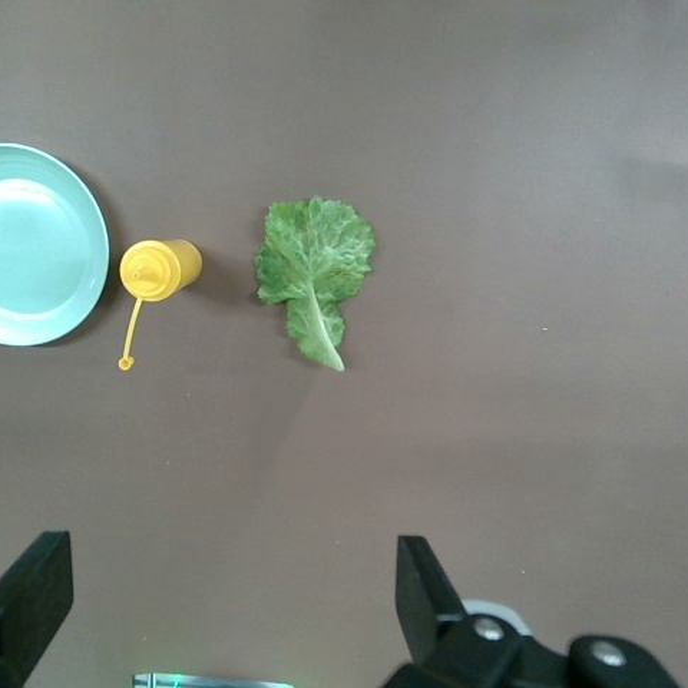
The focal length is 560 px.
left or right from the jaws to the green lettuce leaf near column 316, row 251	right
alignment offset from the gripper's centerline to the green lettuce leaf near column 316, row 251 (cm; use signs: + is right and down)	[5, -11]
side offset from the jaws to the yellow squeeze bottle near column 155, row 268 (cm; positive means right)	-8
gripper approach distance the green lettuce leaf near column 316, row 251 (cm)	40
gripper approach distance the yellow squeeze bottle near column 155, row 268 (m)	0.27
